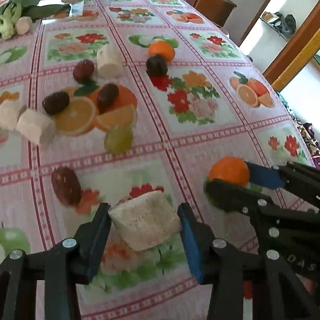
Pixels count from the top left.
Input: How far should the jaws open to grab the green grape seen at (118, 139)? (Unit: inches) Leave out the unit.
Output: 0.9
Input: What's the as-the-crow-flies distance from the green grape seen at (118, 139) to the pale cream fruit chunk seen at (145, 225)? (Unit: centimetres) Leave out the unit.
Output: 7.4
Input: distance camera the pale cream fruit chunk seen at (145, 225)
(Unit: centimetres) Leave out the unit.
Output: 9.4
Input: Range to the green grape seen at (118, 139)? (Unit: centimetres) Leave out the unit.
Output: 14.5
